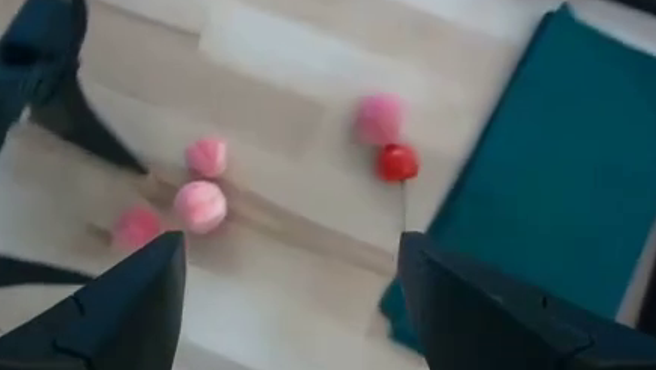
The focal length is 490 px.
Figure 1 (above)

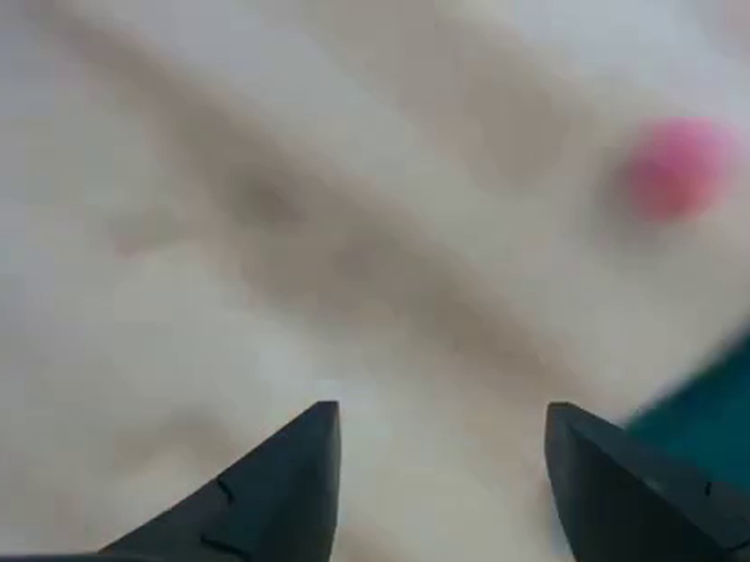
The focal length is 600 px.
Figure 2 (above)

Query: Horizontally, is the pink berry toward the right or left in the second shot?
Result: right
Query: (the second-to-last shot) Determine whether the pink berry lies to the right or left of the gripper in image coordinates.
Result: left
